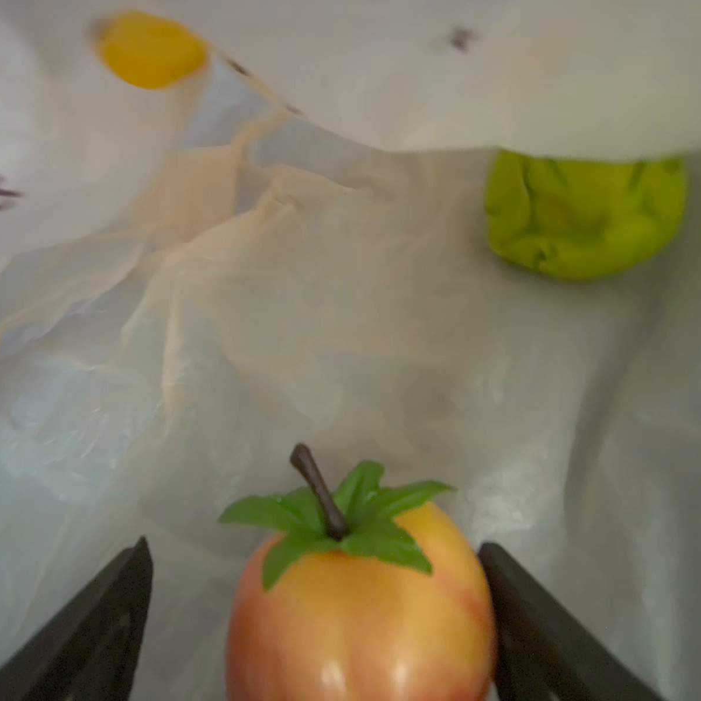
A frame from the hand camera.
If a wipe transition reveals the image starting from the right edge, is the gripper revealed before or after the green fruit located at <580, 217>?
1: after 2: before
1
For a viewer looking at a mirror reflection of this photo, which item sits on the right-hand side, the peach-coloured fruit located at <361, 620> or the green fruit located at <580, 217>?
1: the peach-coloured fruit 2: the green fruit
1
